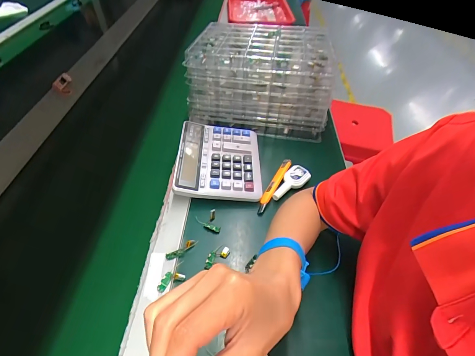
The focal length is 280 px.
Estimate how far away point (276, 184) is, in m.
0.517
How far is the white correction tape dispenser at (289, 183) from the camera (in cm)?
52.3
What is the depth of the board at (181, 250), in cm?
43.1
